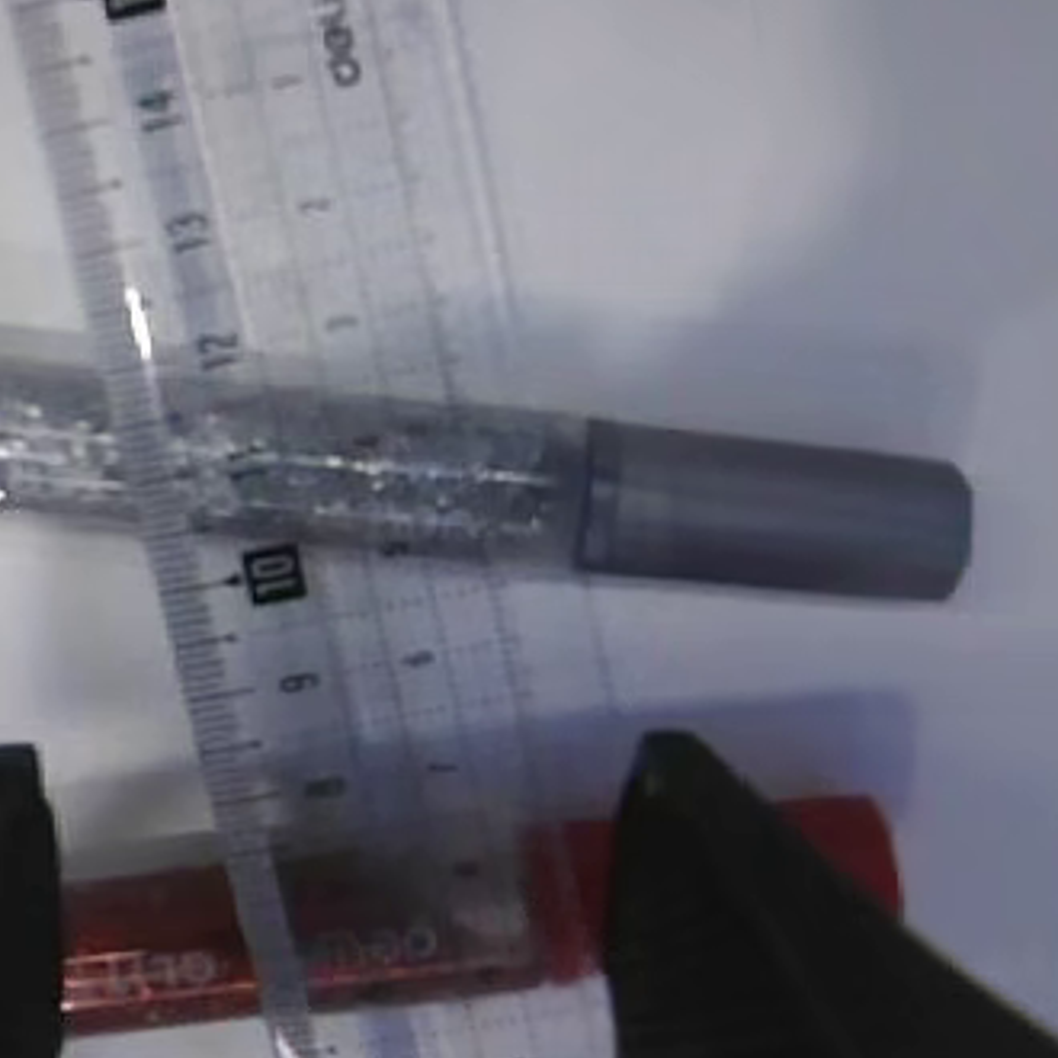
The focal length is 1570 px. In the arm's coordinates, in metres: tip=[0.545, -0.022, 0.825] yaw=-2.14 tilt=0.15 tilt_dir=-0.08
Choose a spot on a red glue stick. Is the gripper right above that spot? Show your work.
Red glue stick: at (177, 947)
Spot straight below the gripper: (335, 667)
Gap right in the image ≈ -0.014 m
Gap up in the image ≈ -0.026 m
Image right, in the arm's axes = (cos(yaw), sin(yaw)) = (cos(-2.14), sin(-2.14)) = (-0.539, -0.842)
Image up, in the arm's axes = (-sin(yaw), cos(yaw)) = (0.842, -0.539)
Move = gap right × image right + gap up × image up = -0.014 × (-0.539, -0.842) + (-0.026) × (0.842, -0.539) = (-0.014, 0.026) m
Goal = tip + move = (0.545, -0.022) + (-0.014, 0.026) = (0.531, 0.004) m
Distance to move = √((-0.014)² + 0.026²) = 0.030 m
Lined up (within 0.02 m)? 0.030 ≥ 0.02, so no
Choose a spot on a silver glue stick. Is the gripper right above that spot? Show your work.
Silver glue stick: at (209, 453)
Spot straight below the gripper: (335, 667)
Gap right in the image ≈ -0.012 m
Gap up in the image ≈ 0.020 m
Image right, in the arm's axes = (cos(yaw), sin(yaw)) = (cos(-2.14), sin(-2.14)) = (-0.539, -0.842)
Image up, in the arm's axes = (-sin(yaw), cos(yaw)) = (0.842, -0.539)
Move = gap right × image right + gap up × image up = -0.012 × (-0.539, -0.842) + 0.020 × (0.842, -0.539) = (0.023, -0.001) m
Goal = tip + move = (0.545, -0.022) + (0.023, -0.001) = (0.568, -0.023) m
Distance to move = √(0.023² + (-0.001)²) = 0.023 m
Lined up (within 0.02 m)? 0.023 ≥ 0.02, so no
